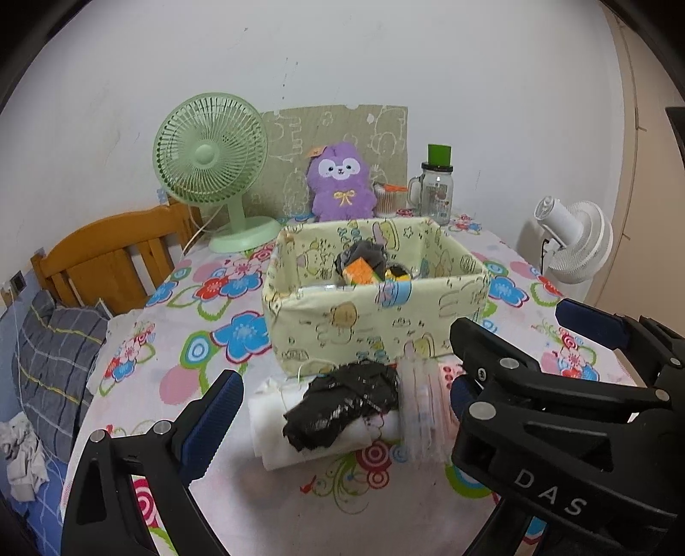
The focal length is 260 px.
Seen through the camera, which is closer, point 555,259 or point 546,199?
point 546,199

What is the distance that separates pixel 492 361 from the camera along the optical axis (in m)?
0.082

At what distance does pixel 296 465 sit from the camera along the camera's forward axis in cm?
17.6

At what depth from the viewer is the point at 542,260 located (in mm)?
636

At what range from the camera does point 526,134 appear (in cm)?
54.8

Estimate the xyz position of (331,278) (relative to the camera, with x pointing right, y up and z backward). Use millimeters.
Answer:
(-19, 26, -348)

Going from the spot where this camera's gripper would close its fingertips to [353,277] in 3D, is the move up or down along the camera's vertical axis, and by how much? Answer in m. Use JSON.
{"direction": "up", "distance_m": 0.055}

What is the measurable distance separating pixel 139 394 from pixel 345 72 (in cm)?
73.0

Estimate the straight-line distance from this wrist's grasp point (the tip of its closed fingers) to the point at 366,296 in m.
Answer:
0.075

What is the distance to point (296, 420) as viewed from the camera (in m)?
0.159

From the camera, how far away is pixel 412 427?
6.93 inches

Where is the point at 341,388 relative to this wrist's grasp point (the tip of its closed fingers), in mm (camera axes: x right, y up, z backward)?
(-3, -29, -49)

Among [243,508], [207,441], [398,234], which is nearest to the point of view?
[207,441]

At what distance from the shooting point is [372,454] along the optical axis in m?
0.184

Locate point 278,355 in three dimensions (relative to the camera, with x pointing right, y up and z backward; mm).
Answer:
(-59, -51, -225)

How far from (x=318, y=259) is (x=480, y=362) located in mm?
272

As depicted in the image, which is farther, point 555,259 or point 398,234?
point 555,259

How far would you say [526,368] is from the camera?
0.225 feet

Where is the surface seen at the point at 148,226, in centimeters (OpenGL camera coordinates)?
(-55.3, 20.1, -56.8)

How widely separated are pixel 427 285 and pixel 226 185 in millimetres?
385

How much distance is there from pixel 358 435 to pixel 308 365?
8.0 cm

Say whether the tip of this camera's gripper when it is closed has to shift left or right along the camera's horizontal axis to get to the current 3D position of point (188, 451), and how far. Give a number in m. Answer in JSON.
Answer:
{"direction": "left", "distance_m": 0.049}

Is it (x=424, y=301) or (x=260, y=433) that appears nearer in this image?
(x=260, y=433)

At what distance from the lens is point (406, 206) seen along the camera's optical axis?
0.657 m

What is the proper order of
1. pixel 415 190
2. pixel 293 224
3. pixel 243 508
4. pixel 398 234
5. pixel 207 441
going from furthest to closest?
pixel 293 224
pixel 415 190
pixel 398 234
pixel 243 508
pixel 207 441

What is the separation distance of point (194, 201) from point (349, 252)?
12.90 inches

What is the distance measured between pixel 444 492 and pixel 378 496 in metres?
0.050
